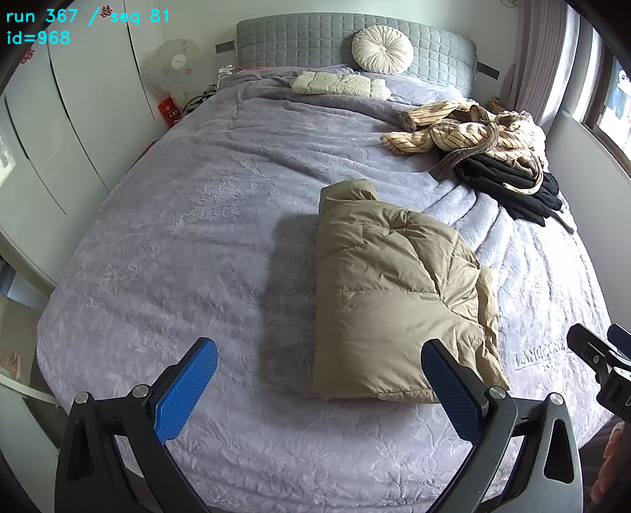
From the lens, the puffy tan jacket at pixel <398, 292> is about 32cm away.
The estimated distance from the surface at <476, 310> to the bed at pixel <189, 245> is 60cm.
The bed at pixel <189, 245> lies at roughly 52cm from the camera.
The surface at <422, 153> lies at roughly 71cm from the camera.
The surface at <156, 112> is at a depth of 137cm.
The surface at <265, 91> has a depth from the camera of 103cm.
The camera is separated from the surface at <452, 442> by 28cm.
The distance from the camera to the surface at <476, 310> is 33cm.
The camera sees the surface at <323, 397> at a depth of 31cm.
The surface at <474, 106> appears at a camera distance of 64cm.
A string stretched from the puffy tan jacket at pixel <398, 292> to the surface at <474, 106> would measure 89cm.
